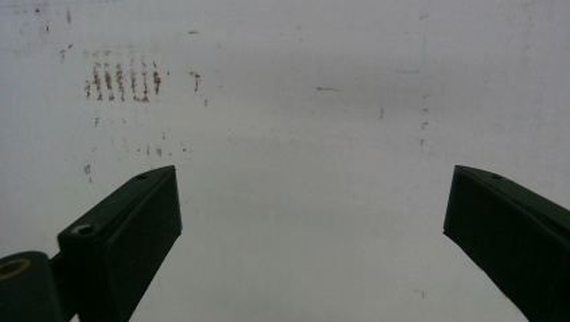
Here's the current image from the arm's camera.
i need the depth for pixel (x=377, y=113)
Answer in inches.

About 7.5 inches

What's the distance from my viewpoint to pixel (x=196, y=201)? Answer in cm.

About 23.1 centimetres

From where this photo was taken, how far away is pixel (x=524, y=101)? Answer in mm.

About 172 millimetres

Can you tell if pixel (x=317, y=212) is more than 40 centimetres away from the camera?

Nope

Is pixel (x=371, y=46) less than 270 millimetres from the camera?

Yep

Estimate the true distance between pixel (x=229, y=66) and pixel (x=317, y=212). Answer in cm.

About 12.3 centimetres

